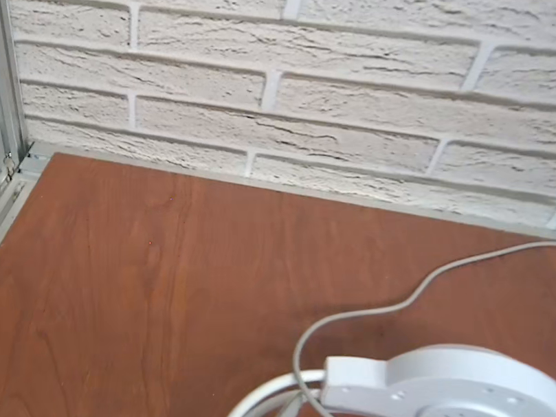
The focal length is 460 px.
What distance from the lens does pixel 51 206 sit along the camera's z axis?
448 mm

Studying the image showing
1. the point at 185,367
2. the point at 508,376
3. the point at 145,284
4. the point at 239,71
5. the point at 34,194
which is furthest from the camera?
the point at 239,71

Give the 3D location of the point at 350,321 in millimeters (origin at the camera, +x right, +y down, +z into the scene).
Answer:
(53, 88, 430)

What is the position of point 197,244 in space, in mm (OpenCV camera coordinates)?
(-80, 34, 453)

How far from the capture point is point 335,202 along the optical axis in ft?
1.75

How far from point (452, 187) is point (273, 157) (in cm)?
19.9

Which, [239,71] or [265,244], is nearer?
[265,244]

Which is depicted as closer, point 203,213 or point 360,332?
point 360,332

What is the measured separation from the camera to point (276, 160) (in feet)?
1.92

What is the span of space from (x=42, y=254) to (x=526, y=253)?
1.505 feet

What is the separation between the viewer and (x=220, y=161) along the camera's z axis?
0.58 metres

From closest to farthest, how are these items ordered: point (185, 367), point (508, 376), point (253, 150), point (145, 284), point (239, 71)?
1. point (508, 376)
2. point (185, 367)
3. point (145, 284)
4. point (239, 71)
5. point (253, 150)

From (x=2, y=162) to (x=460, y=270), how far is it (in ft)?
1.58

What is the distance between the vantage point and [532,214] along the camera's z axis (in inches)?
22.64

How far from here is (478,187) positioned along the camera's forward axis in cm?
61.3

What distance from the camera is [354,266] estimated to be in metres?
0.47

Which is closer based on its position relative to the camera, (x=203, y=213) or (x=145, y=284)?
(x=145, y=284)

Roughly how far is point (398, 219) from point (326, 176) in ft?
0.27

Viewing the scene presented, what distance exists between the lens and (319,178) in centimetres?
55.6

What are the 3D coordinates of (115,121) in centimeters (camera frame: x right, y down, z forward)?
(-19.9, -10.0, 54.1)

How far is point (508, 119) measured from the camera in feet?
1.85

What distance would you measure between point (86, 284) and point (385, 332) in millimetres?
255

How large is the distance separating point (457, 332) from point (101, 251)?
0.31m
